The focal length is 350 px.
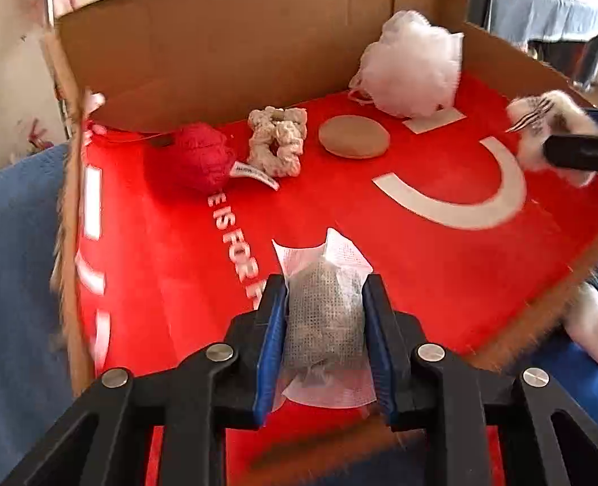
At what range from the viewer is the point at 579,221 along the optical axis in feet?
0.671

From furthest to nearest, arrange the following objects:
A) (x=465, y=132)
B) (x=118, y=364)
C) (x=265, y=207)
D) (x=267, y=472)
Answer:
(x=465, y=132) > (x=265, y=207) > (x=118, y=364) > (x=267, y=472)

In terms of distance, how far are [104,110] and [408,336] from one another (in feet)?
0.853

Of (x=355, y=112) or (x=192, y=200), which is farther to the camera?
(x=355, y=112)

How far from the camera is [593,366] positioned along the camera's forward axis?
0.137m

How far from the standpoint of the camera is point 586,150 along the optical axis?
12.1 centimetres

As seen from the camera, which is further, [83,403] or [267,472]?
[267,472]

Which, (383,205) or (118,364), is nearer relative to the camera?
(118,364)

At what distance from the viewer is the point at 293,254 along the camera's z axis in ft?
0.413

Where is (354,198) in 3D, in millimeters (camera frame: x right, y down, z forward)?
(37, -29, 229)

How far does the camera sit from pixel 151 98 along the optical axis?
0.782ft

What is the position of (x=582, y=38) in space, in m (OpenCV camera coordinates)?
(1.281, -0.874, 0.974)

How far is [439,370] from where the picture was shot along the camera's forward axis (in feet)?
0.229

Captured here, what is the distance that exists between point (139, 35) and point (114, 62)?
1.06 inches

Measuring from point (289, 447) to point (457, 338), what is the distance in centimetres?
10.1

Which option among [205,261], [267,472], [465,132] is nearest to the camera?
[267,472]

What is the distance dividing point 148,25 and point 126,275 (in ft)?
0.557

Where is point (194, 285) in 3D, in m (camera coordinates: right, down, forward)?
(-0.059, 0.025, 0.192)

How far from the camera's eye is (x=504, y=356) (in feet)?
0.407

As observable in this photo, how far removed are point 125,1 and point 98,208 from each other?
0.141 metres

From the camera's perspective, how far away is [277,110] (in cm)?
26.6

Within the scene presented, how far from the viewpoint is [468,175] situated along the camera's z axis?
242 mm

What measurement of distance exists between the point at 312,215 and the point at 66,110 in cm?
18.4
